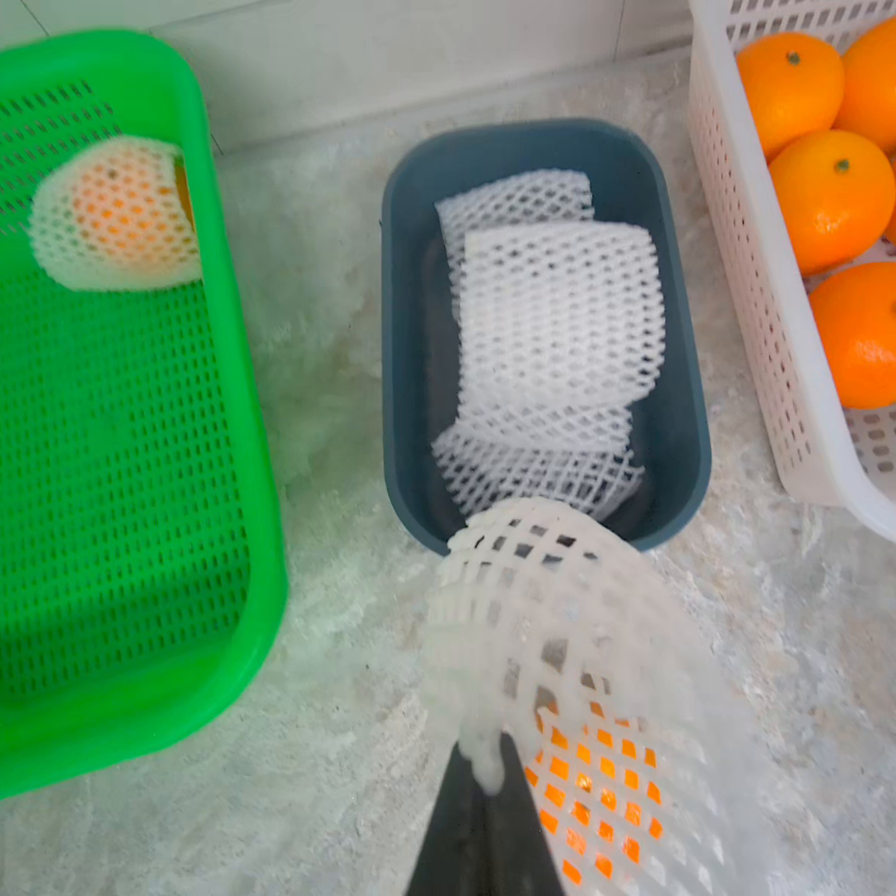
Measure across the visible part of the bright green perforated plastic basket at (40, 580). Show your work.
Actual size: about 36.9 cm
Opposite edges: (37, 45), (37, 786)
Apparent size = 786 - 45 = 741 px
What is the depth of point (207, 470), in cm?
31.9
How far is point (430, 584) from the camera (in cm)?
29.5
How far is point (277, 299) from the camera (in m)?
0.35
